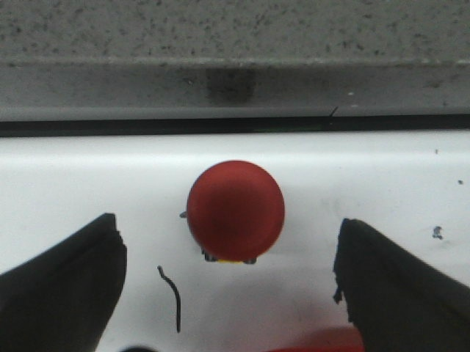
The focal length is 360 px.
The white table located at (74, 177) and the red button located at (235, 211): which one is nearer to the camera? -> The red button.
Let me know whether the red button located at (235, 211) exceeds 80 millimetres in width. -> No.
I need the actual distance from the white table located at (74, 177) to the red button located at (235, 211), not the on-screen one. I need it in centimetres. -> Roughly 12.3 centimetres.
